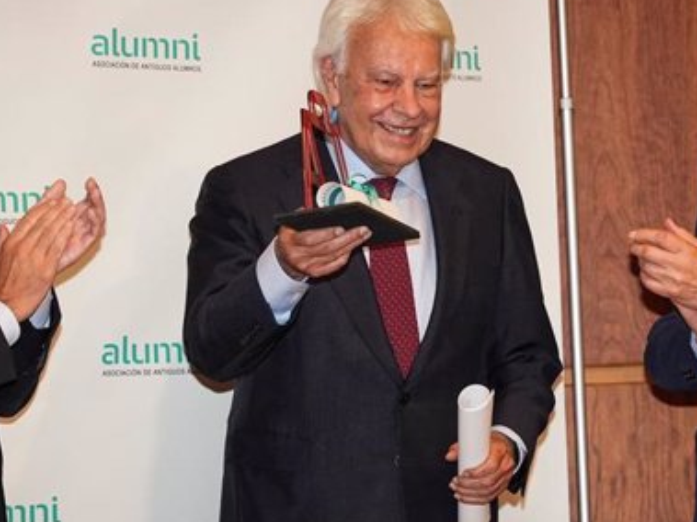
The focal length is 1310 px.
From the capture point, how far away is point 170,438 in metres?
3.76

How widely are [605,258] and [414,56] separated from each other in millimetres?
1650

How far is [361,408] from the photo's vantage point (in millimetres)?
2732

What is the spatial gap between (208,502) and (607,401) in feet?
4.54

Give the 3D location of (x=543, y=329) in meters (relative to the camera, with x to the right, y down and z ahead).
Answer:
(0.45, 0.16, 3.05)

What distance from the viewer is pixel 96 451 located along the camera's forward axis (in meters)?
3.68

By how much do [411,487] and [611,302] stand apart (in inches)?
70.3

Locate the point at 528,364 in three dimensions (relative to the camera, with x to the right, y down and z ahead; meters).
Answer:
(0.41, 0.24, 3.01)

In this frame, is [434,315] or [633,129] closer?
[434,315]

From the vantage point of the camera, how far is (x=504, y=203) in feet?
10.1

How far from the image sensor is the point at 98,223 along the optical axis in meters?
2.82

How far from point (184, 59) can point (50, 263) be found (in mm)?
1351

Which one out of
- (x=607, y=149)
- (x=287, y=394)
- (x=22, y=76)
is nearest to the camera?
(x=287, y=394)

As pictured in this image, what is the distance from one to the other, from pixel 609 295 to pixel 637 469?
1.92 feet

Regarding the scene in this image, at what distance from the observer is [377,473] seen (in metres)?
2.71

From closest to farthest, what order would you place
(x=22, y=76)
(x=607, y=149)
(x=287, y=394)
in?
(x=287, y=394), (x=22, y=76), (x=607, y=149)

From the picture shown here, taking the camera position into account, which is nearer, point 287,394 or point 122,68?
point 287,394

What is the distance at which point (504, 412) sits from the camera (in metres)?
2.90

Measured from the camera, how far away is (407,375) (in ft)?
9.08

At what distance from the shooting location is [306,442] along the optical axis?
8.95ft

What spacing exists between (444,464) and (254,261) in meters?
0.59

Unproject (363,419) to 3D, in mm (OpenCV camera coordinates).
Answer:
(31, 332, 2728)
